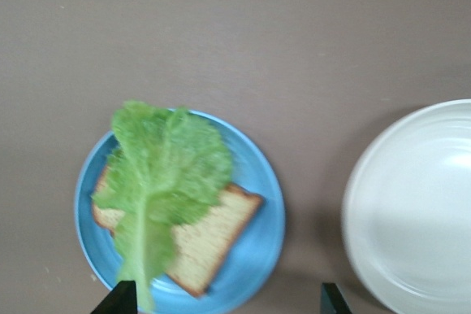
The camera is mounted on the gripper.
fingertip approach distance the slice at pixel (208, 242)	12.6 cm.
required lateral move for the slice at pixel (208, 242)	Left.
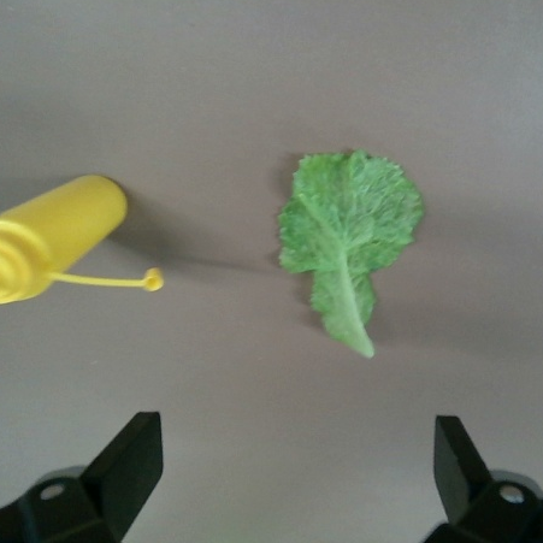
fingertip approach distance the leaf	22.4 cm.
required lateral move for the leaf	Right.
